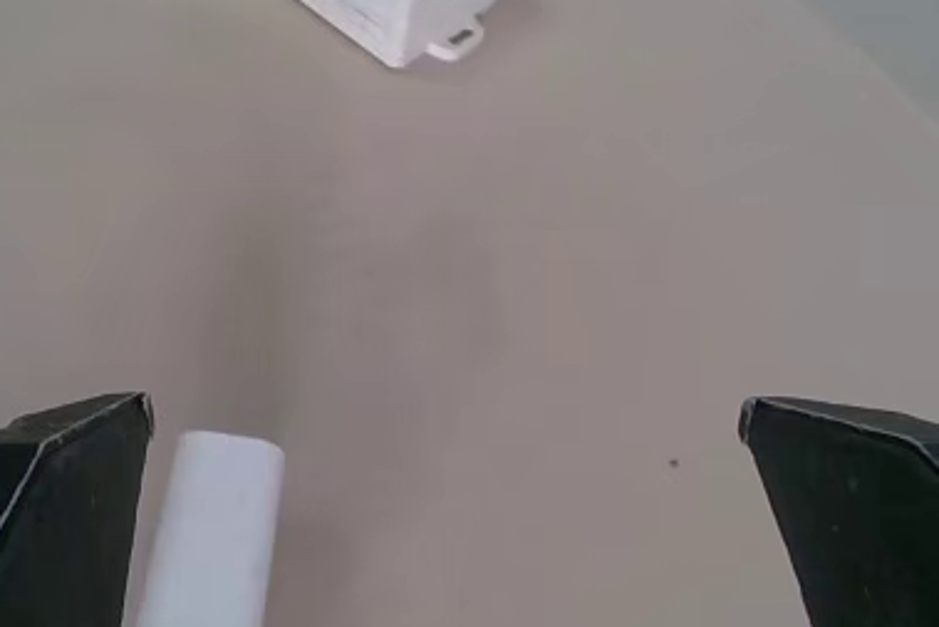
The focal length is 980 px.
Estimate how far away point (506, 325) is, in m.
0.26
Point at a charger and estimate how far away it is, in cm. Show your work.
Location: (211, 568)
Edges: (145, 598), (263, 613)
Size in pixels = √((263 − 145)² + (613 − 598)²) = 119 px
Actual size ≈ 2.1 cm
Depth = focal length × actual size / size in pixels = 980 × 2.1 / 119 = 17.3 cm
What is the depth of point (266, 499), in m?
0.19
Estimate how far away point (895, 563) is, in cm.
7.7
